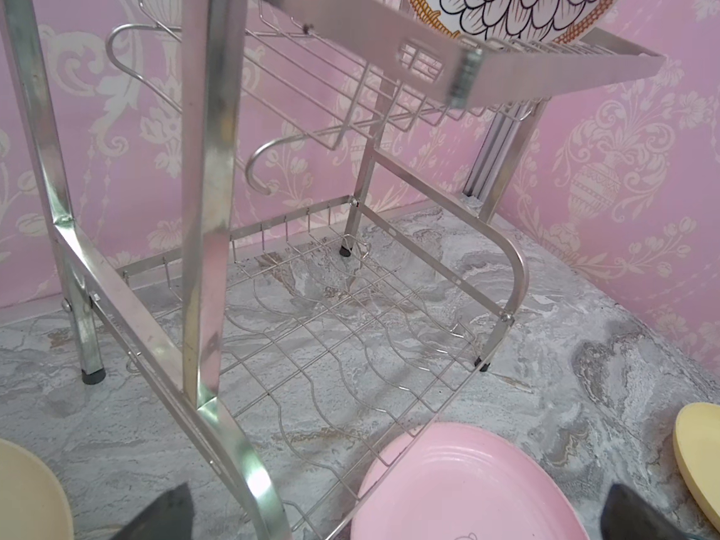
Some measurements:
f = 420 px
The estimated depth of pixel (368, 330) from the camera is 49cm.
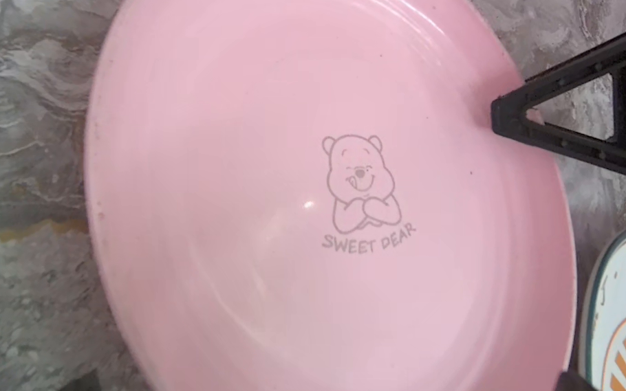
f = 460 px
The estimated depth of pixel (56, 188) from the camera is 13cm.
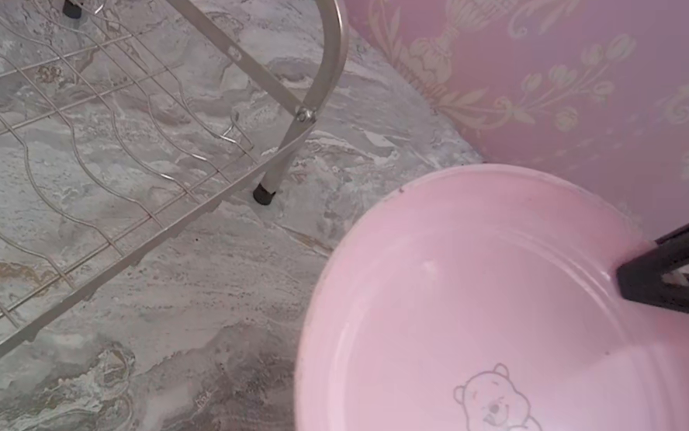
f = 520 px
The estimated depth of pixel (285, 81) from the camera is 56cm.
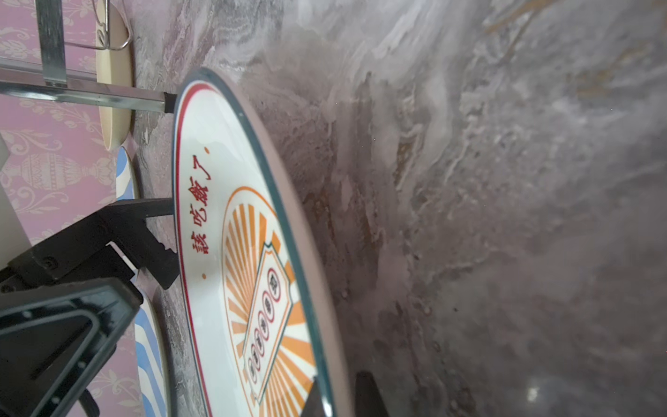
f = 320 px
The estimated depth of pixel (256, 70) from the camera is 17cm.
